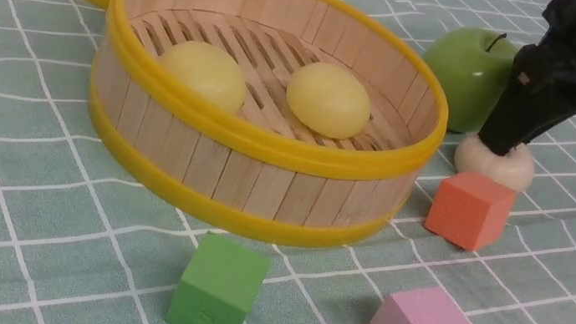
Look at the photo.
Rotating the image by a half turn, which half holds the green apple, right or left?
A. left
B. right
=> A
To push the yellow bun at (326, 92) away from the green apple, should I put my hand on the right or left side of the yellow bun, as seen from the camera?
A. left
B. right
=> B
